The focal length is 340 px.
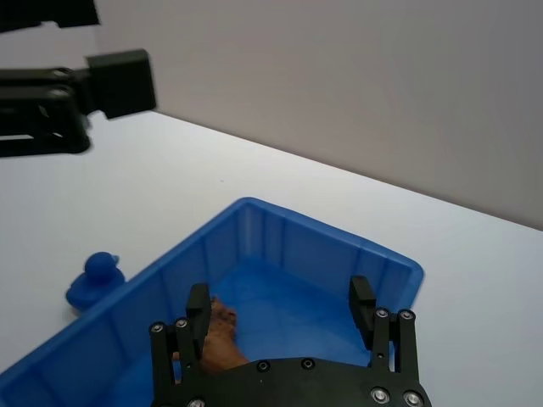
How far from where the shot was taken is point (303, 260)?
324 mm

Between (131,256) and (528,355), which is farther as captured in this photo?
(131,256)

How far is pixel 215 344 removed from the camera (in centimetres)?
24.4

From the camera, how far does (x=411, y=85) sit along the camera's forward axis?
0.427 m

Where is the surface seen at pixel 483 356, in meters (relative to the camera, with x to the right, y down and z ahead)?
(0.181, 0.130, 0.282)

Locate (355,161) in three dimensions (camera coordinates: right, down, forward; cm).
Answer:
(13.3, -6.6, 52.3)

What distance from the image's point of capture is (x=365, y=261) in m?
0.284

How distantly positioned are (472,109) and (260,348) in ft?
1.205

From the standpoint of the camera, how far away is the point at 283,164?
537 millimetres

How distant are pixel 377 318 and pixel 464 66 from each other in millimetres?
364

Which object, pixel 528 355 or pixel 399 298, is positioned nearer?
pixel 399 298

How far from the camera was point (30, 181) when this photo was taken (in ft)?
1.580

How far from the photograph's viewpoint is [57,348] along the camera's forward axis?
0.202 metres

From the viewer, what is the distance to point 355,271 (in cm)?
29.5

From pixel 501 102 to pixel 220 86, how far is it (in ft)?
1.409

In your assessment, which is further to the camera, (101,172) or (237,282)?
(101,172)

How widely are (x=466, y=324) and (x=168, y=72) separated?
63.4 cm
